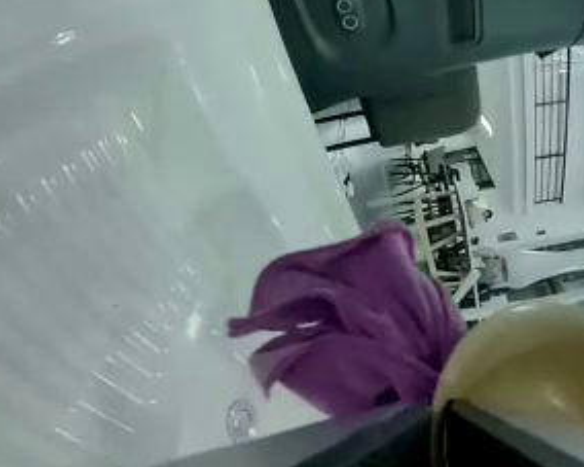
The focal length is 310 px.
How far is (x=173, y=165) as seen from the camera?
208mm

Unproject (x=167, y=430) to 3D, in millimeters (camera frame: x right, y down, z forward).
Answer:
(-83, 113, 178)

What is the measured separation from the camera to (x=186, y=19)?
0.203m

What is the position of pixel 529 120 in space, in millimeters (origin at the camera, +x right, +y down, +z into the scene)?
(3586, -1959, 3795)

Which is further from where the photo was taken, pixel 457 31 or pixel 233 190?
pixel 457 31

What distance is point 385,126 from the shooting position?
1.090 metres

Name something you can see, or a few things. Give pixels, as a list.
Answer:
- bowl [566, 377]
- purple cloth [350, 328]

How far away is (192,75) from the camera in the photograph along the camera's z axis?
8.49 inches

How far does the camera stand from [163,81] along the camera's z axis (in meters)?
0.196

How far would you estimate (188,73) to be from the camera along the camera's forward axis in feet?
0.696

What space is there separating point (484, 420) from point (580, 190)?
629.7 cm

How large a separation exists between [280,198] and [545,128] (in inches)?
216.33

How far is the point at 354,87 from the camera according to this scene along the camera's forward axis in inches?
20.21

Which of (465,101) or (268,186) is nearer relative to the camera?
(268,186)

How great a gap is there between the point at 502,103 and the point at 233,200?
5.352m

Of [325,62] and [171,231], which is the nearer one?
[171,231]

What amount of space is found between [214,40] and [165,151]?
0.309ft

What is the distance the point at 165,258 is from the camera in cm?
19.9
